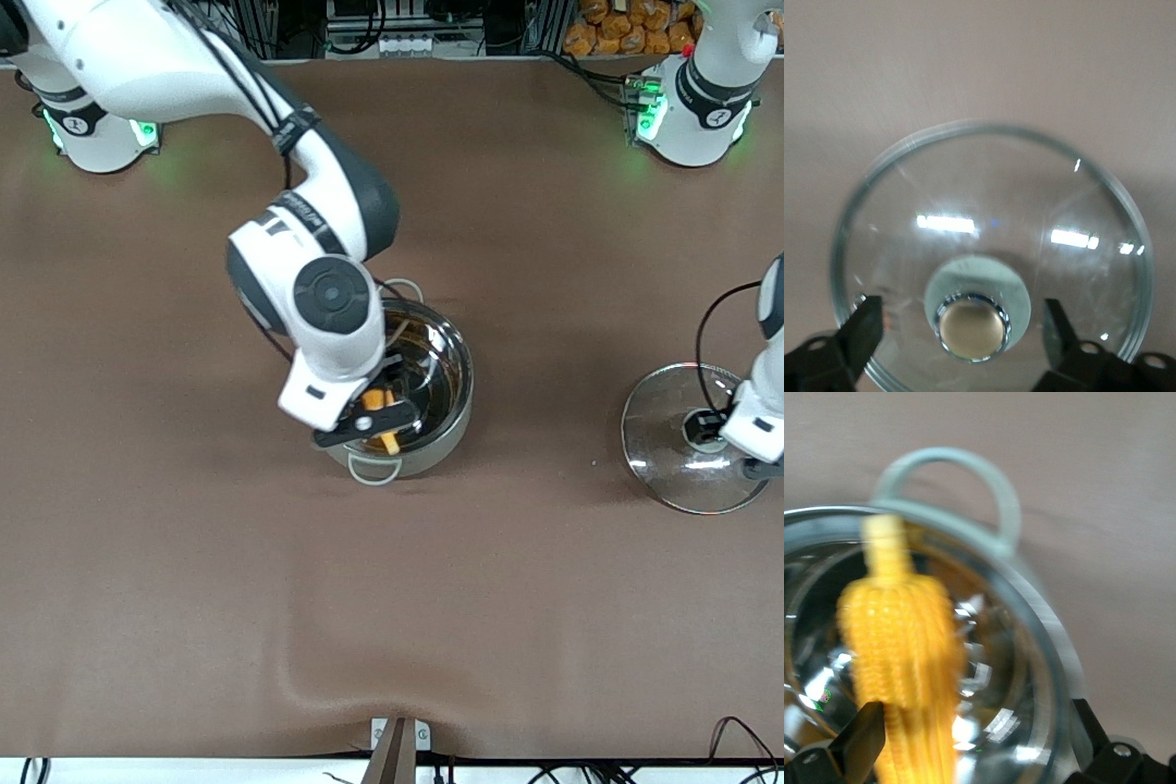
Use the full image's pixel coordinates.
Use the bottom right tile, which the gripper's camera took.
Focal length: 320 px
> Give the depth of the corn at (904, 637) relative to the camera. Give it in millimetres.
152
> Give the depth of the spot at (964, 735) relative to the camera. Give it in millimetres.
246
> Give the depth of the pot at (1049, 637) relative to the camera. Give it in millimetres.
167
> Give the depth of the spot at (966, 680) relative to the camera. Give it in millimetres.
244
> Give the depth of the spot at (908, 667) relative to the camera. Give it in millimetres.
155
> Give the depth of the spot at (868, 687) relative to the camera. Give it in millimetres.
159
